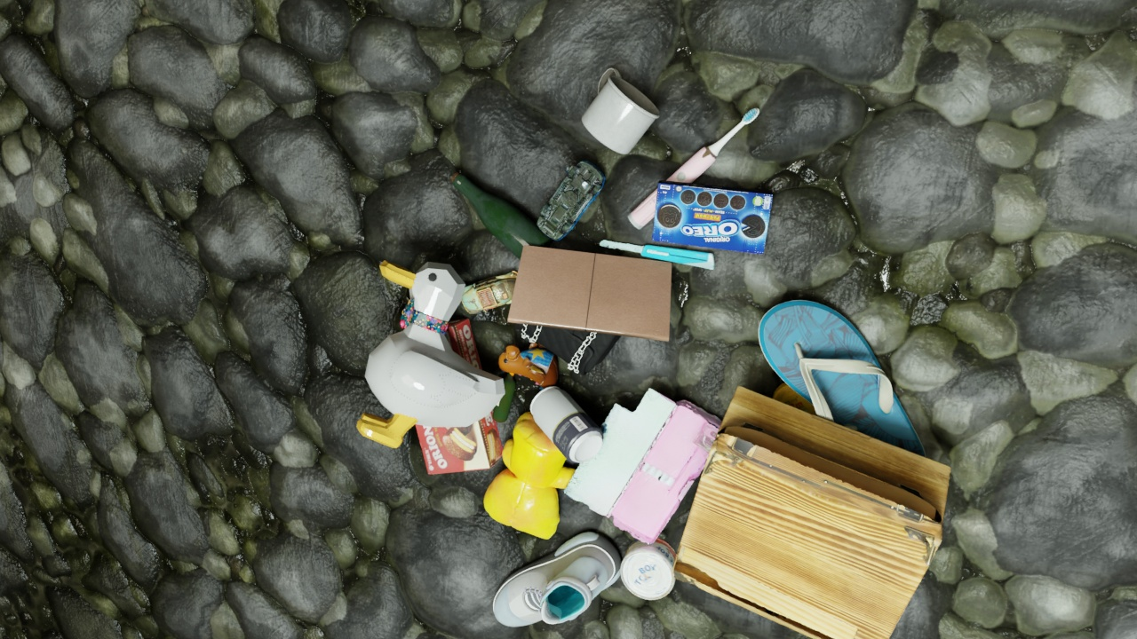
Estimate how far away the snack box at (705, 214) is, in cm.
108.0
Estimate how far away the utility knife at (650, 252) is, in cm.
114.1
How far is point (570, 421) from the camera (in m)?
1.162
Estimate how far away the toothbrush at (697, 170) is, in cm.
108.7
